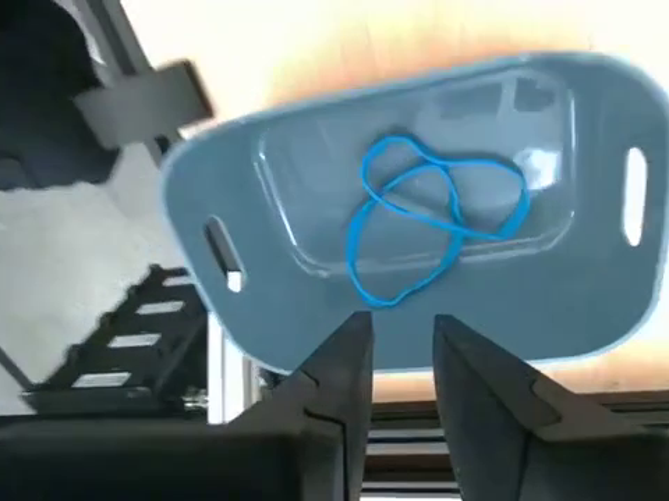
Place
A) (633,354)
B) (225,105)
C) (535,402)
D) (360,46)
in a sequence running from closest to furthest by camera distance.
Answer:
(535,402) → (360,46) → (225,105) → (633,354)

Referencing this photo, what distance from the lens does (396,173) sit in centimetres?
19.1

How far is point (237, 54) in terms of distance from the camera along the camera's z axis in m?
0.18

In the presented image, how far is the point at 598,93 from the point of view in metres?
0.14

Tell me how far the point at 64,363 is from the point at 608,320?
0.40 m

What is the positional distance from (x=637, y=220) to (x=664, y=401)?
0.11 metres

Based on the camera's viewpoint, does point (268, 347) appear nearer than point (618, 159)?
No

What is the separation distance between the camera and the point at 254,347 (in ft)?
0.61

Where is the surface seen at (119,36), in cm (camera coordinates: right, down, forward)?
(-8.6, -8.6, 18.8)

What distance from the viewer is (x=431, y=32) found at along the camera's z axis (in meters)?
0.16

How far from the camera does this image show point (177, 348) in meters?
0.36

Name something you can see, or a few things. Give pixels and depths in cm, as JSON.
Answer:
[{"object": "teal basket", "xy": [586, 320], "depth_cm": 15.9}]

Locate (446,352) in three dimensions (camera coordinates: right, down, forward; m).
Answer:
(0.023, 0.021, 0.092)

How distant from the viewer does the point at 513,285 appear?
18.6 centimetres

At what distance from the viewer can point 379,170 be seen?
0.629ft

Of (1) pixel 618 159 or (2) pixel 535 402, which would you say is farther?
(1) pixel 618 159

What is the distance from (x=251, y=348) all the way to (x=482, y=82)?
0.14 meters

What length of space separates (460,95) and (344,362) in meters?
0.13
